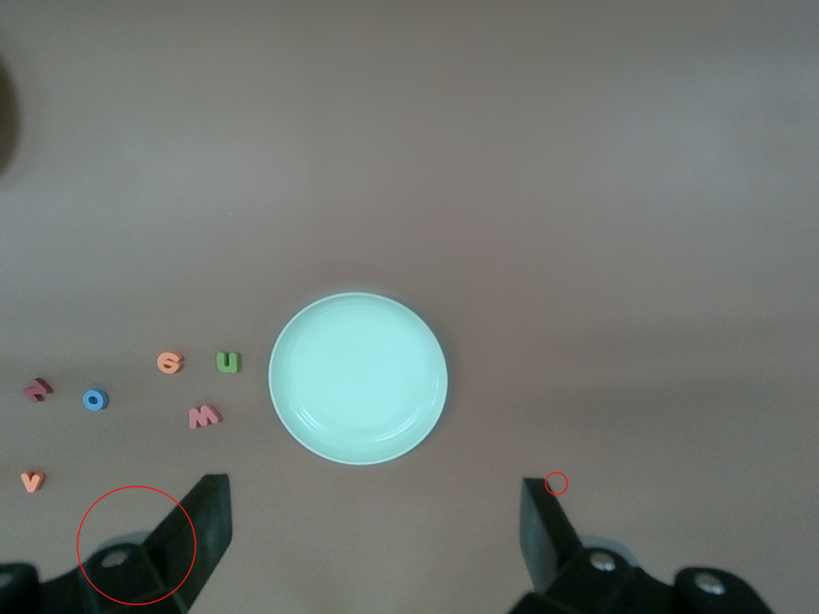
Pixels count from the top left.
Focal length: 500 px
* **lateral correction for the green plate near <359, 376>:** left
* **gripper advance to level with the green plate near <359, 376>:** 39.8 cm
